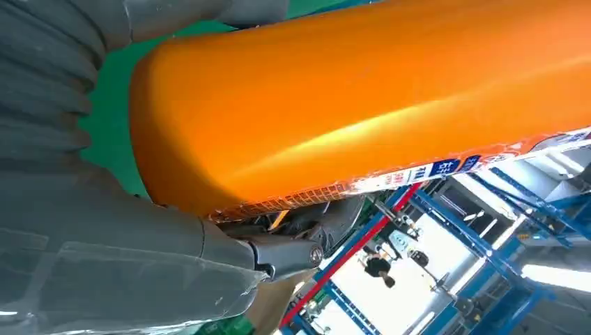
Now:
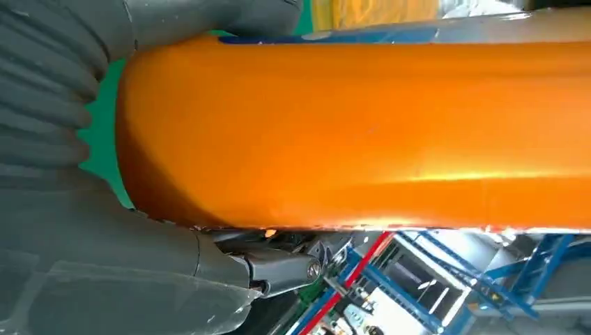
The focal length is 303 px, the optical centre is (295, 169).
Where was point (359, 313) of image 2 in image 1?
[404, 238]
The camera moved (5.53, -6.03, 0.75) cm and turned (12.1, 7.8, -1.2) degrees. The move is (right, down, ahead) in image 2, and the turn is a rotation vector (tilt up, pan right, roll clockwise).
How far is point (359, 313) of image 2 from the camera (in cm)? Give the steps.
Same point in image 1: (404, 238)
Lens distortion: small
Without the rotation = (404, 238) rotated by (-12.1, -7.8, 1.2) degrees = (363, 308)
Disparity in y = 308 - 313 = -5 px, too small to triangulate
Depth ≈ 394.6 cm
